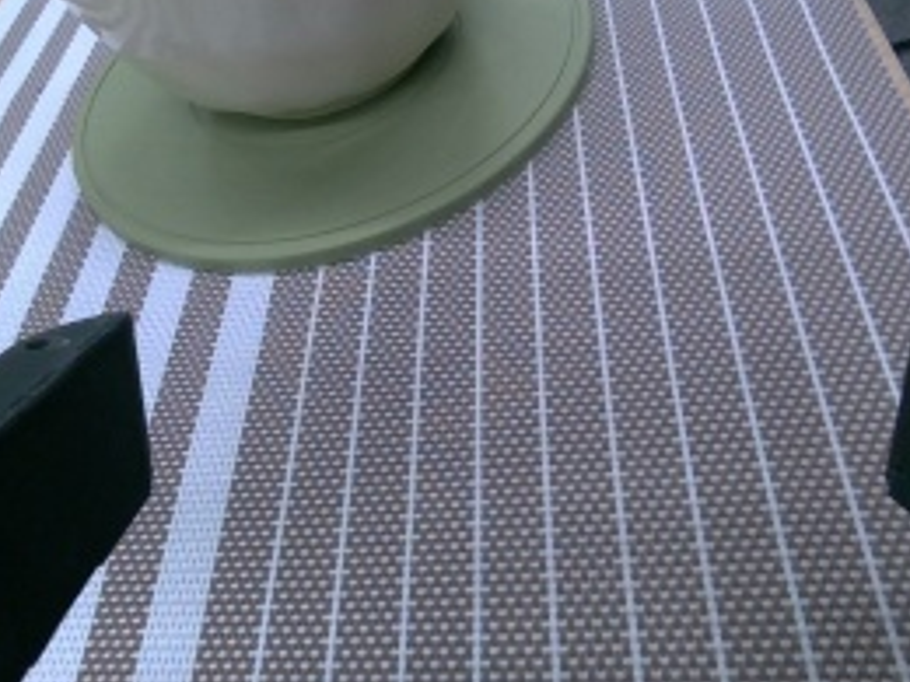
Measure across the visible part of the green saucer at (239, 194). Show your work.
Physical span ≈ 14.7 cm
Edge pixels: (92, 209), (590, 32)
Apparent span = √((590 − 92)² + (209 − 32)²) = 529 px
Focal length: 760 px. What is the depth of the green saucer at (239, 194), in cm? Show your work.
Distance from the camera = focal length × physical span / apparent span = 760 × 14.7 / 529 = 21.1 cm
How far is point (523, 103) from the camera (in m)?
0.200
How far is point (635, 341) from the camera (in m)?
0.155
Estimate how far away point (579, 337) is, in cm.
15.9
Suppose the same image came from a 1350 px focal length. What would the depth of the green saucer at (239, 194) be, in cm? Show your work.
Distance from the camera = focal length × physical span / apparent span = 1350 × 14.7 / 529 = 37.5 cm
